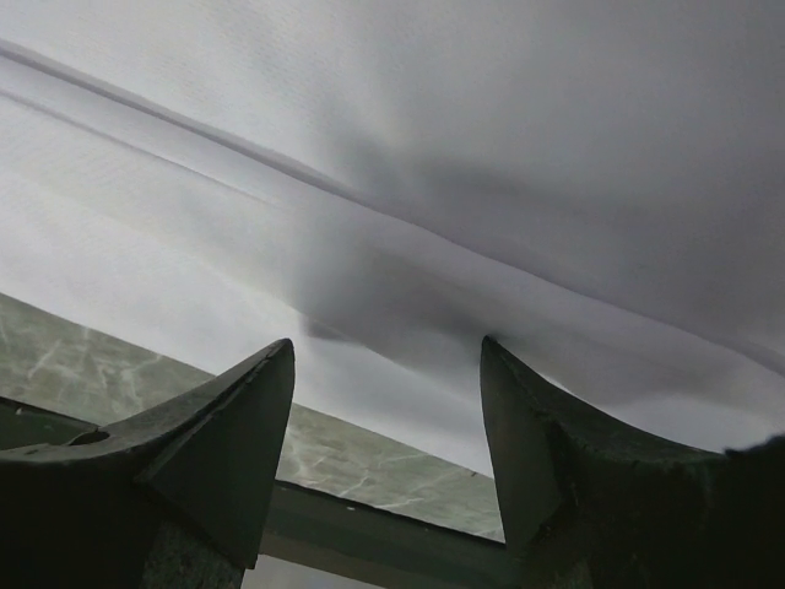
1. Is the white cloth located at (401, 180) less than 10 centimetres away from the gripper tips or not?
yes
